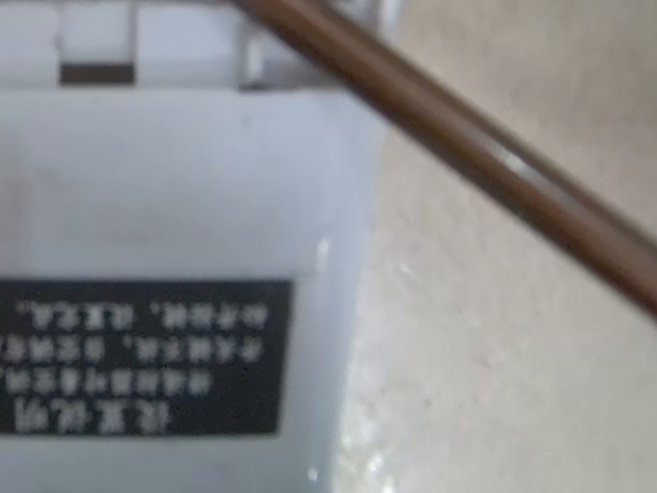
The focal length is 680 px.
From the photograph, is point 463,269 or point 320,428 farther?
point 463,269

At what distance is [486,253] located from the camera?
0.098 meters

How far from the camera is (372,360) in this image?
0.100 m

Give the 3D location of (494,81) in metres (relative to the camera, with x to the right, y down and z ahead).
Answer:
(0.018, -0.018, 0.087)

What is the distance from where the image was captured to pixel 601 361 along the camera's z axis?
0.112m

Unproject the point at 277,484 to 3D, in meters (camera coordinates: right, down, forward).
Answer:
(-0.006, 0.023, 0.077)

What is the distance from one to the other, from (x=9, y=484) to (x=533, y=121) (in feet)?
0.233

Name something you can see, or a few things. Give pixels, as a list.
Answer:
- remote control [104, 190]

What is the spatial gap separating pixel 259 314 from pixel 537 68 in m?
0.044

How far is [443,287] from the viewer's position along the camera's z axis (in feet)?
0.322

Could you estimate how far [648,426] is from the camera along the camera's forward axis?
0.395 ft

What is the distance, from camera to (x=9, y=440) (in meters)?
0.065

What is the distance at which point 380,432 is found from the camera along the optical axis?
4.18 inches

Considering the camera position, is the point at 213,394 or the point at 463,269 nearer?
the point at 213,394

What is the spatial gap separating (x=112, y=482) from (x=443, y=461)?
2.17 inches

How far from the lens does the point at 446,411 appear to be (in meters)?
0.108
